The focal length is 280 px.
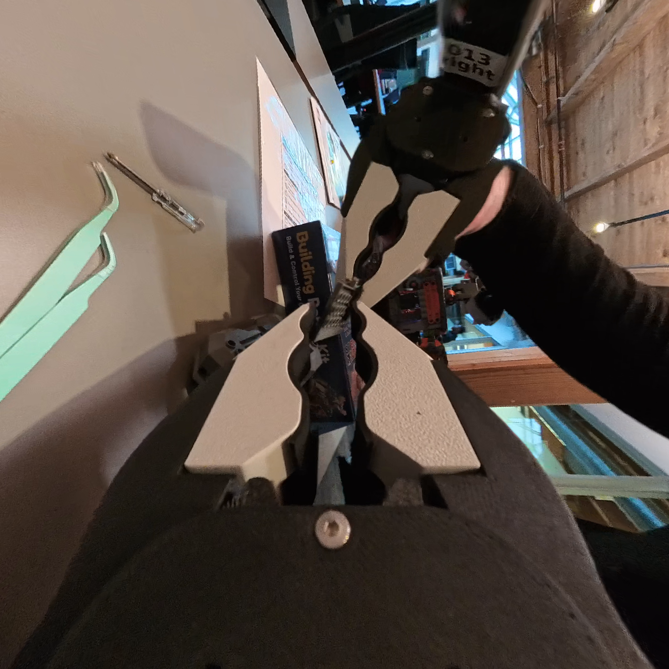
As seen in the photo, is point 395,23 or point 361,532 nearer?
point 361,532

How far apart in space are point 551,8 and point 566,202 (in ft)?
8.514

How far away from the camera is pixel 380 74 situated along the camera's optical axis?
182.04 inches

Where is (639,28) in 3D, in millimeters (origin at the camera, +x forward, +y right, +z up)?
(2815, 3056, 3070)

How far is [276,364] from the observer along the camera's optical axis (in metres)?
0.092

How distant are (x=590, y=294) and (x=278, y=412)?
1.005 ft

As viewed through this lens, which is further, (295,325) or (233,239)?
(233,239)

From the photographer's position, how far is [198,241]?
20.0 centimetres

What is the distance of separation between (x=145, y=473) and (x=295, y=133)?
0.469m

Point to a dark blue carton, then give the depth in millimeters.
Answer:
(304, 260), 296 millimeters

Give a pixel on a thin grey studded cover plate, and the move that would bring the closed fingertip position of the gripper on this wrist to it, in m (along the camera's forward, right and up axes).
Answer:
[339,306], offset (0.015, 0.003, 0.001)

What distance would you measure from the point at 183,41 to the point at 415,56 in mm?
2190

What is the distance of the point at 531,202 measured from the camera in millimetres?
234

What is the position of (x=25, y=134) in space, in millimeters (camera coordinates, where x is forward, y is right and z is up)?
(114, -125, 81)

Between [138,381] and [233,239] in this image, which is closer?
[138,381]

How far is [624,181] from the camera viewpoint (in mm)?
3474

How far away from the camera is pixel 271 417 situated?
0.074 m

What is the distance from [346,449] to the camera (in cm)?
46.3

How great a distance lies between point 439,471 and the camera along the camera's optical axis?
0.204ft
